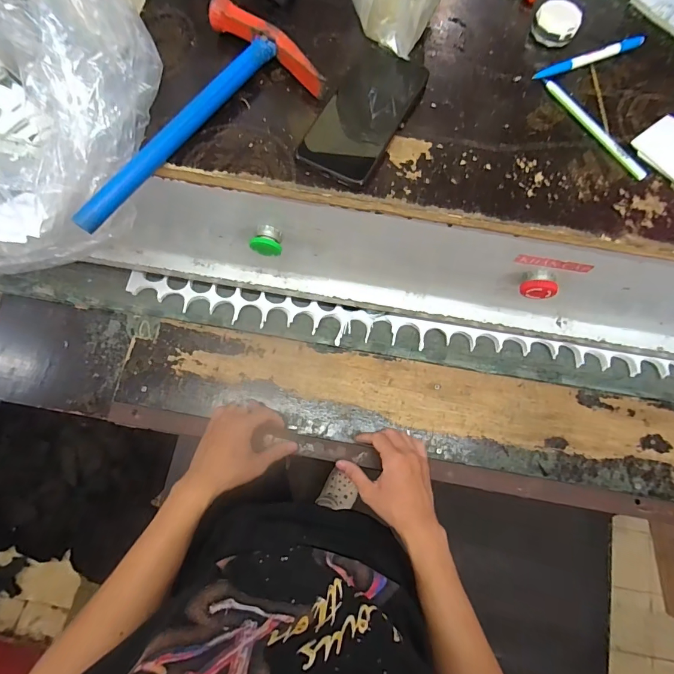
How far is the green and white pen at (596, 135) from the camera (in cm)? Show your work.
Edges: (544, 80), (644, 178)
True size across the line of sight ≈ 14.2 cm
Apparent size = √((644 − 544)² + (178 − 80)²) = 140 px
Focal length ≈ 390 px
Depth = focal length × true size / apparent size = 390 × 14.2 / 140 = 39.6 cm
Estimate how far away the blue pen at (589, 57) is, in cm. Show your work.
Edges: (532, 78), (645, 38)
True size across the line of sight ≈ 12.9 cm
Apparent size = √((645 − 532)² + (78 − 38)²) = 120 px
Depth = focal length × true size / apparent size = 390 × 12.9 / 120 = 41.9 cm
